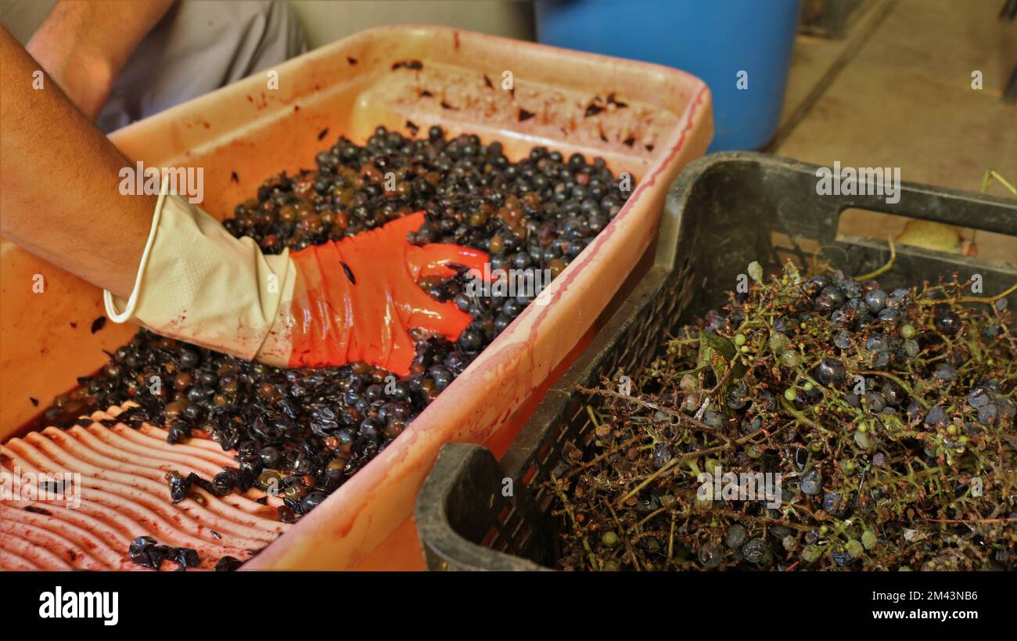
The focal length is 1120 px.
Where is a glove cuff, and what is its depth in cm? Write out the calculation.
Pixel: (203, 282)
Edge pixels: (142, 257), (277, 312)
Span in the image = sqrt((277 - 142)^2 + (312 - 257)^2) = 146 px
Physical span: about 10.5 cm
Depth = focal length * physical span / span in the image = 1120 * 10.5 / 146 = 80.5 cm
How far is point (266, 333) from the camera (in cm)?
82.6
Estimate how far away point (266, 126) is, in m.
1.000
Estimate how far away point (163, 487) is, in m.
0.757
